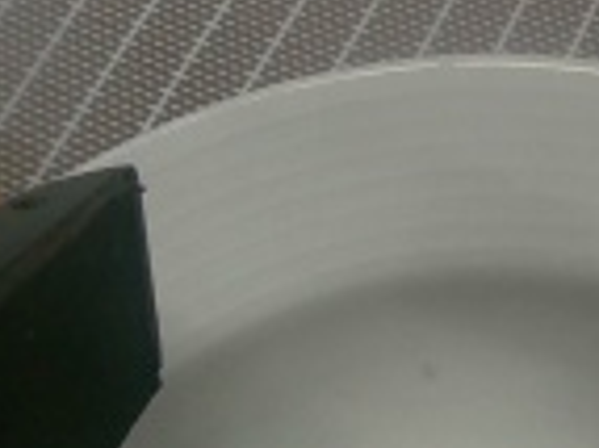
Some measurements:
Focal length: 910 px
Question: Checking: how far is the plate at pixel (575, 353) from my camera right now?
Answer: 13.1 cm.

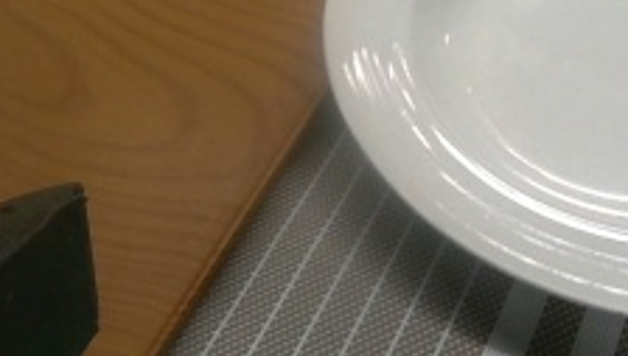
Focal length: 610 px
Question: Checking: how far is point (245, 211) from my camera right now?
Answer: 20.7 cm.

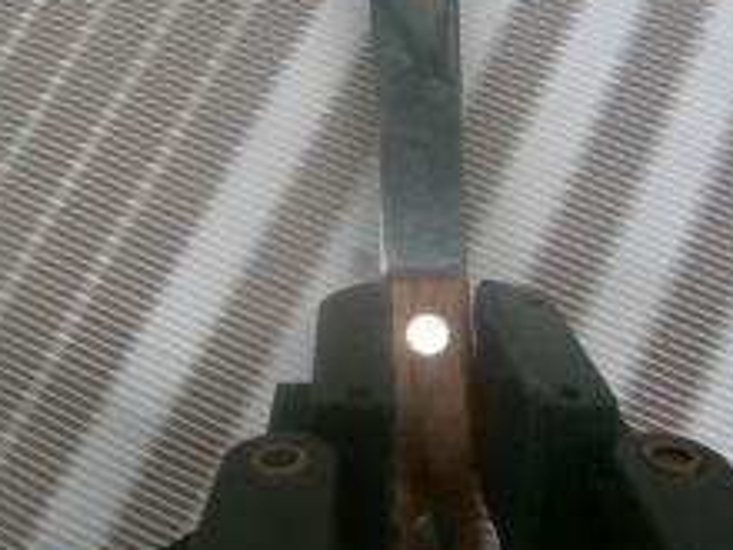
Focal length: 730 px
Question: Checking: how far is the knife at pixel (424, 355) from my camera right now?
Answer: 9.2 cm.

